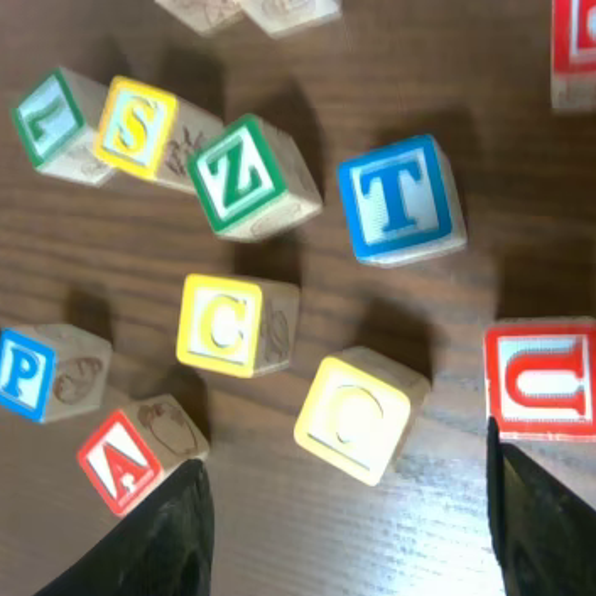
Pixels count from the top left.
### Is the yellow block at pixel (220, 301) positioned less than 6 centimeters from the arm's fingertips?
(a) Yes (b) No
b

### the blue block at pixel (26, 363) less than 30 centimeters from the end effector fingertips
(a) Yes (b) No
a

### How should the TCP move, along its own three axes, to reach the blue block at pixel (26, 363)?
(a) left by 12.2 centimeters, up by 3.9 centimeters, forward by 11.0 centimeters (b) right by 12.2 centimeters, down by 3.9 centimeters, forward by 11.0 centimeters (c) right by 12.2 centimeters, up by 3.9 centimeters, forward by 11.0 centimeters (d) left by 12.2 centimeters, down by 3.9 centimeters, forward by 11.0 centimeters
d

